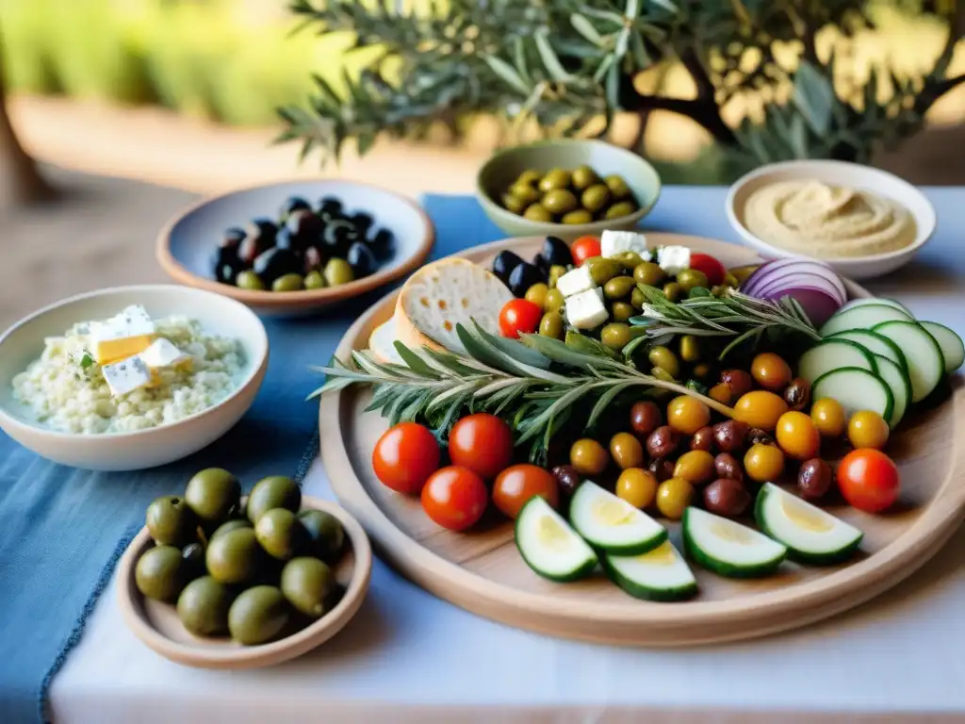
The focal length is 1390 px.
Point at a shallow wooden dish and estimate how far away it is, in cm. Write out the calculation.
Position in the image: (232, 651)
Opposite edges: (133, 631), (367, 584)
Span in the image = √((367 − 133)² + (631 − 584)²) = 239 px
Actual span ≈ 11.1 cm
Distance = focal length × actual span / span in the image = 1390 × 11.1 / 239 = 64.6 cm
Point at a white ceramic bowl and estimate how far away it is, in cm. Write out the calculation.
Position in the image: (841, 179)
Opposite edges: (730, 191), (933, 226)
Span in the image = √((933 − 730)² + (226 − 191)²) = 206 px
Actual span ≈ 14.0 cm
Distance = focal length × actual span / span in the image = 1390 × 14.0 / 206 = 94.5 cm
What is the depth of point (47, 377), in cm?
76.8
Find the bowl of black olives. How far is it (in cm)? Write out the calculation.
Position in the image: (296, 243)
Opposite edges: (157, 253), (433, 234)
Span in the image = √((433 − 157)² + (253 − 234)²) = 277 px
Actual span ≈ 18.0 cm
Distance = focal length × actual span / span in the image = 1390 × 18.0 / 277 = 90.3 cm
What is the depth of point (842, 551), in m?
0.679
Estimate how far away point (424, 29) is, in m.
1.163
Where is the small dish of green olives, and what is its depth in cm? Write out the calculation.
Position in the image: (241, 572)
Opposite edges: (118, 586), (370, 559)
Span in the image = √((370 − 118)² + (586 − 559)²) = 253 px
Actual span ≈ 12.0 cm
Distance = focal length × actual span / span in the image = 1390 × 12.0 / 253 = 65.9 cm
